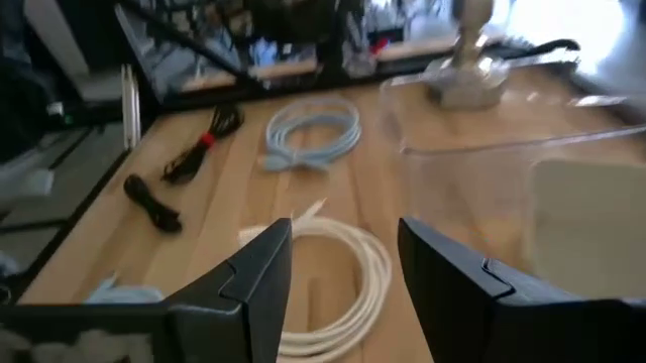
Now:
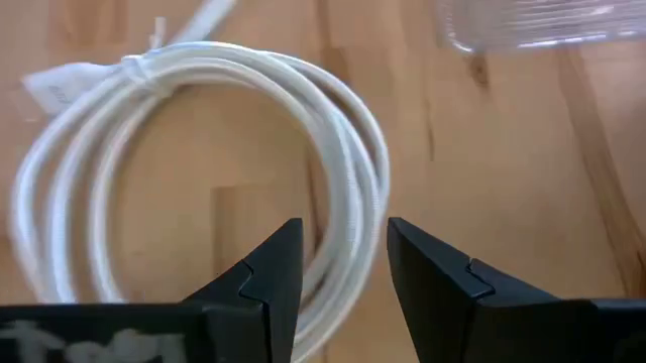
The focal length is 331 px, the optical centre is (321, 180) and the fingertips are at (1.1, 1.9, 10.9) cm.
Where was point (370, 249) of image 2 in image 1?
[379, 305]
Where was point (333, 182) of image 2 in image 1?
[364, 271]
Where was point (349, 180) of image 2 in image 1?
[371, 270]
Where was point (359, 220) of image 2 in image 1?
[376, 287]
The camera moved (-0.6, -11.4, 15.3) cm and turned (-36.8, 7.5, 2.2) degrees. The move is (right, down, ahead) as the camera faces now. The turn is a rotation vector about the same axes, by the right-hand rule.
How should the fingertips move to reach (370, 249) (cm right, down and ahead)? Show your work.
In image 1: (379, 305)
Lens distortion: small
Without the rotation = (379, 305) rotated by (36.8, -7.5, -2.2) degrees = (333, 83)
Shift in y = 83 - 249 = -166 px
Pixels from centre = 83 - 180 = -97 px
Depth = (focal length × move down - pixels from centre × move ahead) / shift = (331 × (-11.4) - (-97) × 15.3) / (-166) = (-3773.4 - (-1484.1)) / (-166) = -2289.3 / (-166) = 13.8 cm
Right of the camera = (x - centre x) × depth / focal length = (370 - 321) × 13.8 / 331 = 2.0 cm
Down from the camera = (y - centre y) × depth / focal length = (249 - 180) × 13.8 / 331 = 2.9 cm
Offset = (right, down, depth) - fingertips = (2.0, 2.9, 13.8) - (1.1, 1.9, 10.9) = (0.9, 1.0, 2.9) cm
If I closed now, would that point be between the fingertips? no
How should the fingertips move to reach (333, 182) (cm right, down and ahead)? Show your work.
In image 1: (364, 271)
Lens distortion: small
Without the rotation = (364, 271) rotated by (36.8, -7.5, -2.2) degrees = (319, 49)
Shift in y = 49 - 182 = -133 px
Pixels from centre = 49 - 180 = -131 px
Depth = (focal length × move down - pixels from centre × move ahead) / shift = (331 × (-11.4) - (-131) × 15.3) / (-133) = (-3773.4 - (-2004.3)) / (-133) = -1769.1 / (-133) = 13.3 cm
Right of the camera = (x - centre x) × depth / focal length = (333 - 321) × 13.3 / 331 = 0.5 cm
Down from the camera = (y - centre y) × depth / focal length = (182 - 180) × 13.3 / 331 = 0.1 cm
Offset = (right, down, depth) - fingertips = (0.5, 0.1, 13.3) - (1.1, 1.9, 10.9) = (-0.6, -1.8, 2.4) cm
If I closed now, would that point be between the fingertips? no
